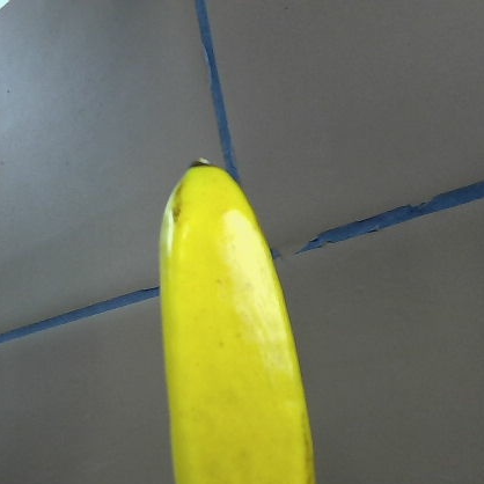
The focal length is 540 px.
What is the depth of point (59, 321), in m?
0.539
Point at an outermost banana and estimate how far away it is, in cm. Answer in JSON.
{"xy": [241, 445], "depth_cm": 11.9}
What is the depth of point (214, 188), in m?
0.148
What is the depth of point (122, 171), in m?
0.506
